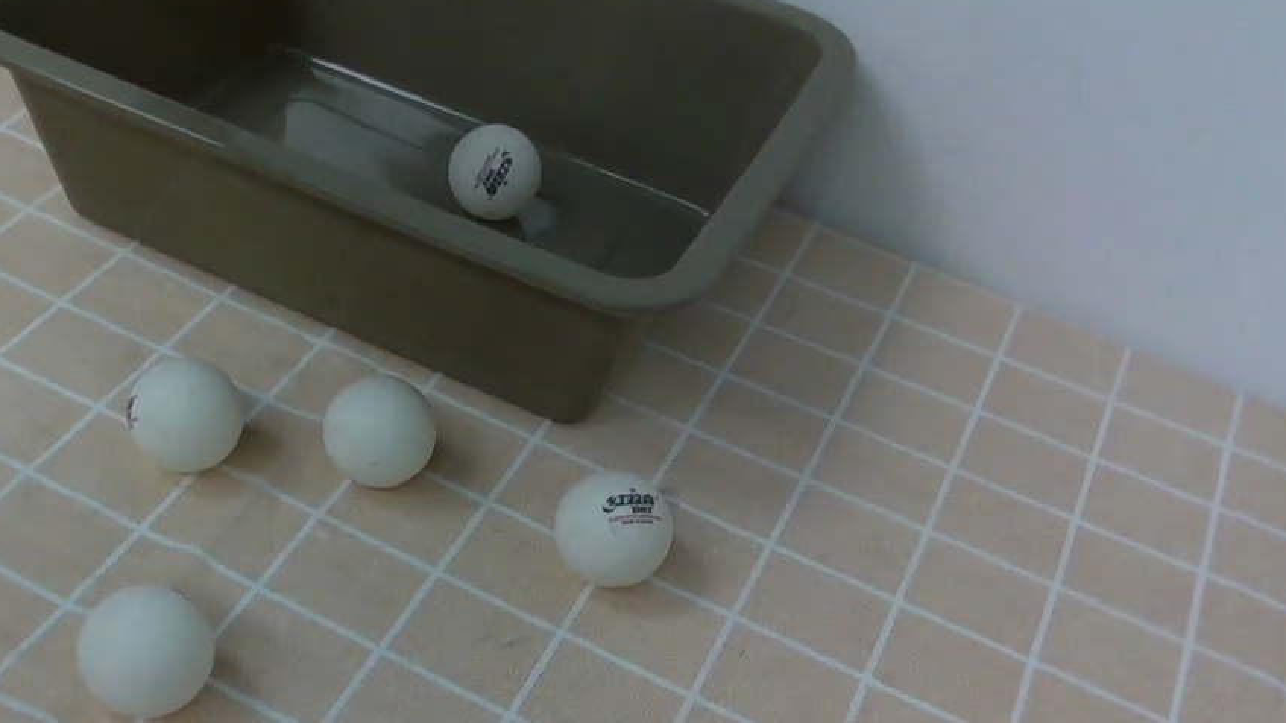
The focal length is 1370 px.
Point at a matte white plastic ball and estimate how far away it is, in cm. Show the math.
Pixel: (143, 635)
Edge pixels: (99, 605), (192, 699)
Size in the image = √((192 − 99)² + (699 − 605)²) = 132 px
True size ≈ 3.9 cm
Distance = focal length × true size ÷ size in the image = 1370 × 3.9 ÷ 132 = 40.5 cm
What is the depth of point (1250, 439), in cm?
56.5
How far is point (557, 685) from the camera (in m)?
0.447
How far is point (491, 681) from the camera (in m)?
0.446
